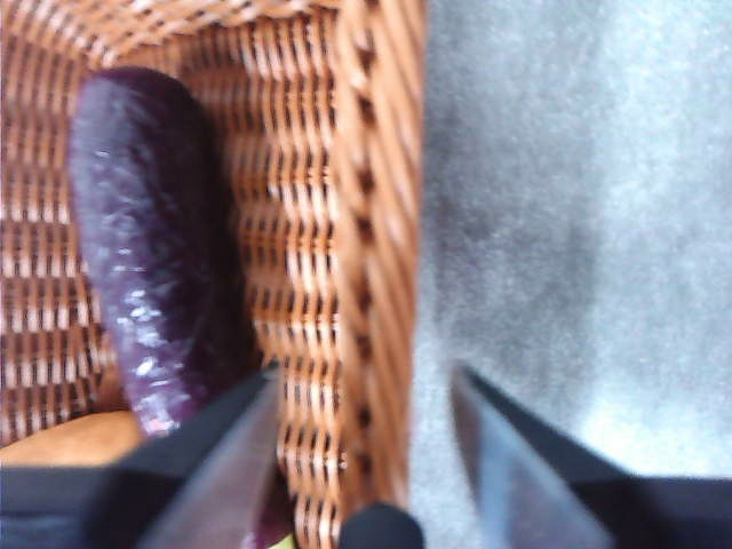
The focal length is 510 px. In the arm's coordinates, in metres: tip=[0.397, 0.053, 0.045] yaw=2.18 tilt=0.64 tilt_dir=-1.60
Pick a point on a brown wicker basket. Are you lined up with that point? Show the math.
Brown wicker basket: pixel (309, 86)
Where the gripper would land if lowered straight down: (425, 356)
Offset right in the image: about -0.024 m
Offset up in the image: about 0.078 m
Image right, in the arm's axes = (cos(yaw), sin(yaw)) = (cos(2.18), sin(2.18)) = (-0.572, 0.820)
Image up, in the arm's axes = (-sin(yaw), cos(yaw)) = (-0.820, -0.572)
Move = offset right * image right + offset up * image up = -0.024 * (-0.572, 0.820) + 0.078 * (-0.820, -0.572) = (-0.050, -0.064) m
Goal = tip + move = (0.397, 0.053) + (-0.050, -0.064) = (0.347, -0.011) m
Length of the move = sqrt((-0.050)^2 + (-0.064)^2) = 0.081 m
Lined up (within 0.02 m)? 0.081 >= 0.02, so no
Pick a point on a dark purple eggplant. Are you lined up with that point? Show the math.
Dark purple eggplant: pixel (151, 195)
Where the gripper would land if lowered straight down: (425, 356)
Offset right in the image: about -0.056 m
Offset up in the image: about 0.045 m
Image right, in the arm's axes = (cos(yaw), sin(yaw)) = (cos(2.18), sin(2.18)) = (-0.572, 0.820)
Image up, in the arm's axes = (-sin(yaw), cos(yaw)) = (-0.820, -0.572)
Move = offset right * image right + offset up * image up = -0.056 * (-0.572, 0.820) + 0.045 * (-0.820, -0.572) = (-0.005, -0.072) m
Goal = tip + move = (0.397, 0.053) + (-0.005, -0.072) = (0.392, -0.019) m
Length of the move = sqrt((-0.005)^2 + (-0.072)^2) = 0.072 m
Lined up (within 0.02 m)? 0.072 >= 0.02, so no
